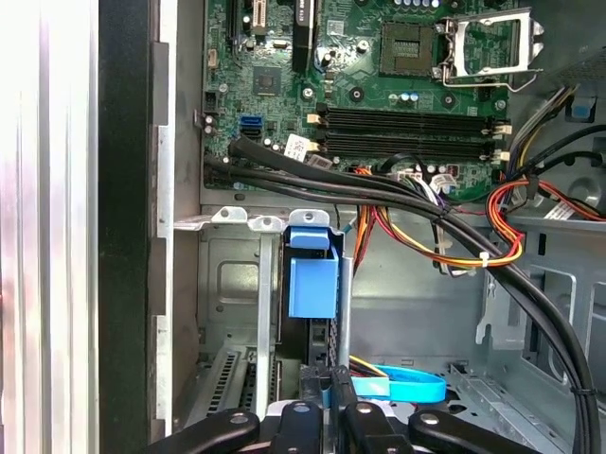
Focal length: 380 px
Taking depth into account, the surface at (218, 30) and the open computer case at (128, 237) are 8.5 inches apart.
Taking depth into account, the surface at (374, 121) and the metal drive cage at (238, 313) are 7.6 inches apart.
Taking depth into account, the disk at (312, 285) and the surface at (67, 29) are 12.0 inches apart.
